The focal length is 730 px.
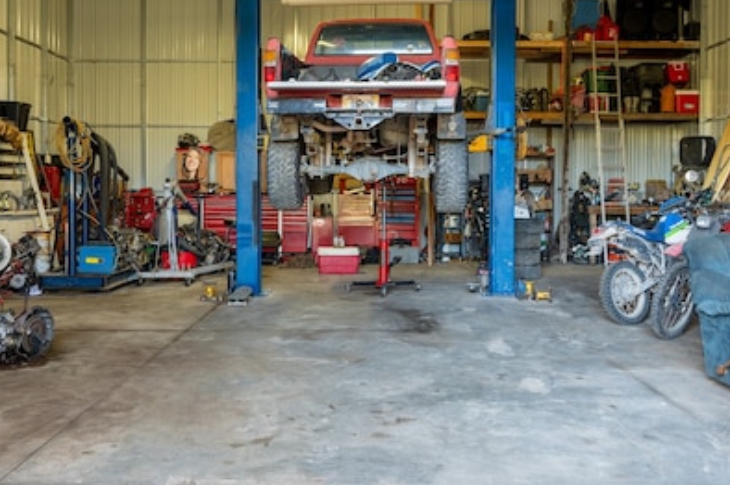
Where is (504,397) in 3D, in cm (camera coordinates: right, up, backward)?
(90, -98, -475)

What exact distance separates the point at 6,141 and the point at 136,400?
762 cm

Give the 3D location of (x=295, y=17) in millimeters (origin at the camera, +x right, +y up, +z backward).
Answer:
(-1453, 4712, -15075)

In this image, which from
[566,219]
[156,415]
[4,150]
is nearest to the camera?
[156,415]

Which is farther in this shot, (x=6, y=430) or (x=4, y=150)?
(x=4, y=150)

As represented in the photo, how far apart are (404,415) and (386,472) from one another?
2.92 feet

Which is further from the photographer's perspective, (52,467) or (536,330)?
(536,330)

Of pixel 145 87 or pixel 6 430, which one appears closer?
pixel 6 430

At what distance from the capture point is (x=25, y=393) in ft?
16.0

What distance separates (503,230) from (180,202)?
6.20 metres

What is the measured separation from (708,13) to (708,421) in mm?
11870

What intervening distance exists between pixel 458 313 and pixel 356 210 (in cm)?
542

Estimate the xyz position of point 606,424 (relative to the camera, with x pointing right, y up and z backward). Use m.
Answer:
(1.37, -1.03, -4.20)

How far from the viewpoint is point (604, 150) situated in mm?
14891

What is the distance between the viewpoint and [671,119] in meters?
13.9

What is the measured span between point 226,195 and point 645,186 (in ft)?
27.2

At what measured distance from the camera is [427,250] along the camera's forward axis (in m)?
13.3

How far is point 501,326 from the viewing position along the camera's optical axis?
7.09 meters

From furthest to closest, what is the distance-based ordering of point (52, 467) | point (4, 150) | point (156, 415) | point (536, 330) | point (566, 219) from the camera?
point (566, 219), point (4, 150), point (536, 330), point (156, 415), point (52, 467)

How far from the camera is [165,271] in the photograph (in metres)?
10.5

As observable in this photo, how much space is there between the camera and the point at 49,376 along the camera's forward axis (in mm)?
5307

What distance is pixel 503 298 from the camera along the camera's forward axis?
28.8 ft

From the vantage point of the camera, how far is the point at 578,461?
11.9ft
